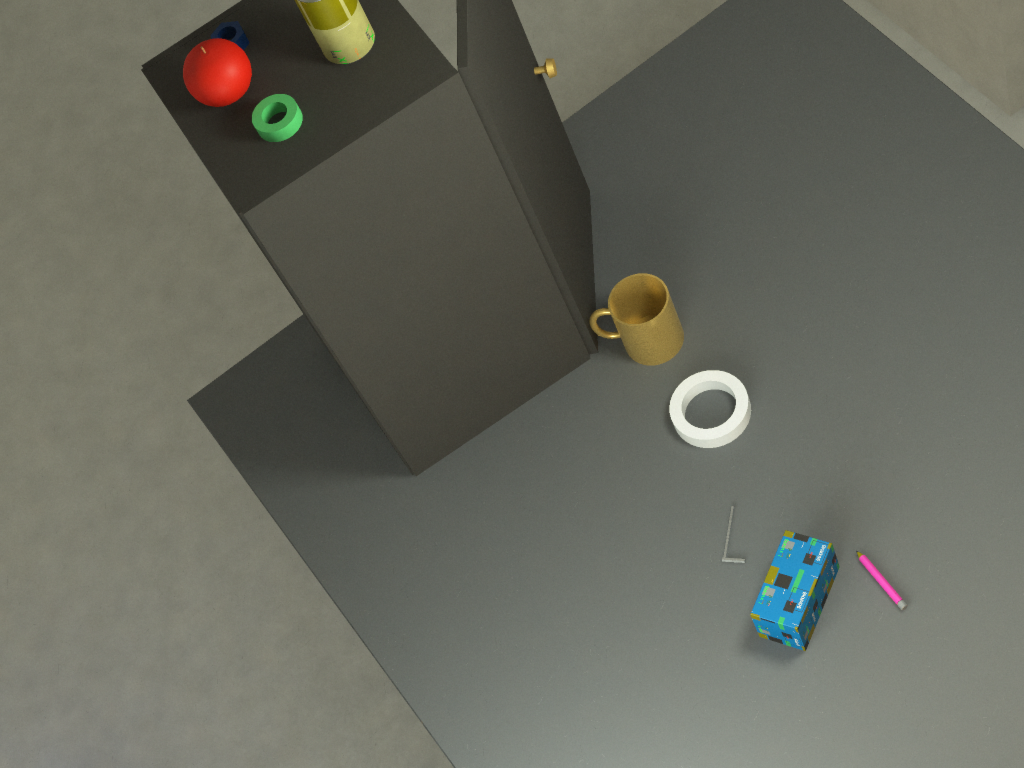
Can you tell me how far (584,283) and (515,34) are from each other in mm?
391

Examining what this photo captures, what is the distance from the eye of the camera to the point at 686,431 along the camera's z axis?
2.80m

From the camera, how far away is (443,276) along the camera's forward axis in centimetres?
263.9

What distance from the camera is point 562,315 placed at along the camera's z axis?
9.280 feet

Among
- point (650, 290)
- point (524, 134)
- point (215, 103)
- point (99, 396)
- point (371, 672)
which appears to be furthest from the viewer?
point (99, 396)

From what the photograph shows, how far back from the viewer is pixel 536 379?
9.519 ft

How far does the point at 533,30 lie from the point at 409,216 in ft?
6.17

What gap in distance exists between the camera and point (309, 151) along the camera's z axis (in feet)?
7.87

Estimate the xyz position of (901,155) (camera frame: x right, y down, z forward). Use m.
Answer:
(0.563, -0.330, 2.967)

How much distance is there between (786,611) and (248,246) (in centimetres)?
196.0

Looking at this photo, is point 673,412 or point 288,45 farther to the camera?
point 673,412

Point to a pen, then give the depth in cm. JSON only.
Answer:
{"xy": [882, 581], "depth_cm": 262.9}

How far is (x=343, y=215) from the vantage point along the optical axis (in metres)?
2.46

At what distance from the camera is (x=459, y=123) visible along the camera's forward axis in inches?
96.72

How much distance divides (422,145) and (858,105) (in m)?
0.86

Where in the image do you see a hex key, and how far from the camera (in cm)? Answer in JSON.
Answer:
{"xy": [728, 540], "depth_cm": 272.4}

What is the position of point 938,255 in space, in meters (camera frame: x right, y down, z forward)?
(0.595, -0.179, 2.865)

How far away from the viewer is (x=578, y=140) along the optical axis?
10.310 ft

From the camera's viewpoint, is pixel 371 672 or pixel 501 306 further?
pixel 371 672
